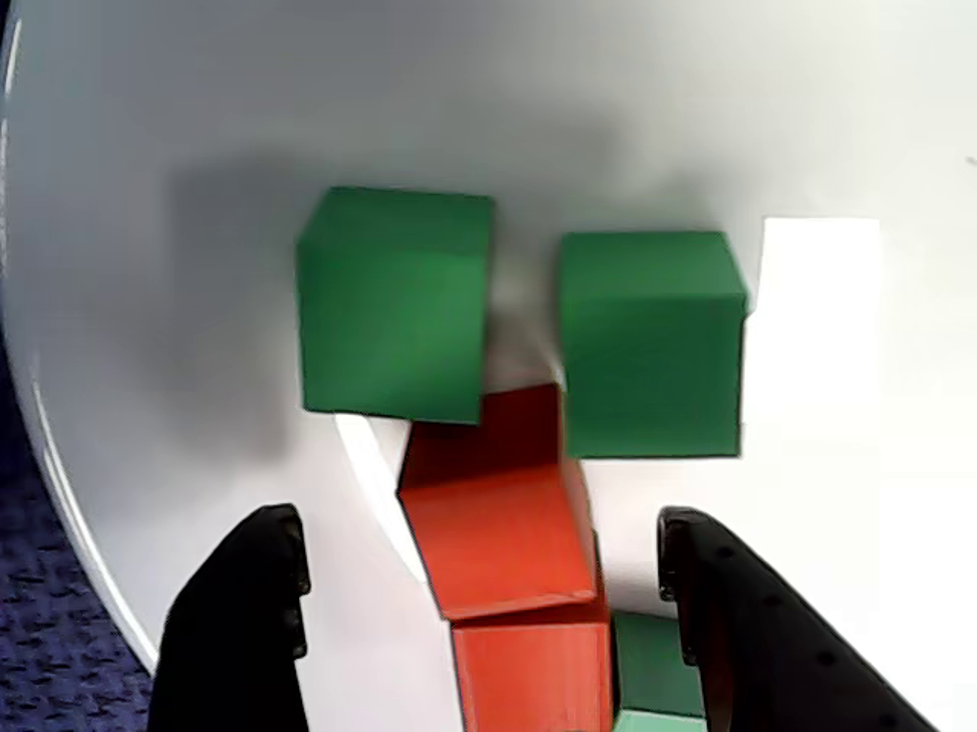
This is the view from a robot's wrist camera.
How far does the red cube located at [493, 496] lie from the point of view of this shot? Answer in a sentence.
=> The distance from the camera to the red cube located at [493, 496] is 10.3 cm.
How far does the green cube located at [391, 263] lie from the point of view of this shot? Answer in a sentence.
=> The distance from the camera to the green cube located at [391, 263] is 8.9 cm.
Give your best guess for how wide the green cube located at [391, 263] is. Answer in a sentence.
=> Side to side, the width of the green cube located at [391, 263] is about 2.1 cm.
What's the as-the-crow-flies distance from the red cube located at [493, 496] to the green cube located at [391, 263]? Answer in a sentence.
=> Measured in 3D, the distance from the red cube located at [493, 496] to the green cube located at [391, 263] is 3.2 cm.
